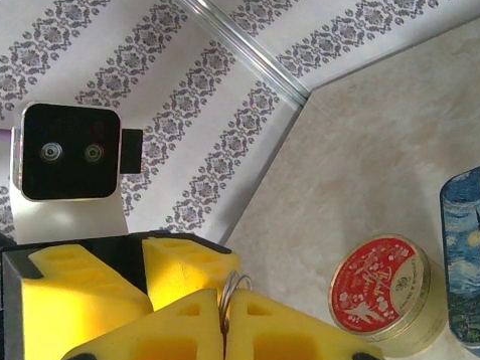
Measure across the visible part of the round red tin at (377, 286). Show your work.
Real size ≈ 10.0 cm
Edges: (340, 264), (443, 324)
Size in pixels = √((443 - 340)² + (324 - 264)²) = 119 px
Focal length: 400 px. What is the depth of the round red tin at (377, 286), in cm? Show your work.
Depth = focal length × real size / size in pixels = 400 × 10.0 / 119 = 33.6 cm
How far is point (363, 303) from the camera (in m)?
0.337
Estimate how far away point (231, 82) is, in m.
0.856
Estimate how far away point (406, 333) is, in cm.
30.3
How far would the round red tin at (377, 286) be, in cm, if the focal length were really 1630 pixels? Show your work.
Depth = focal length × real size / size in pixels = 1630 × 10.0 / 119 = 137.0 cm
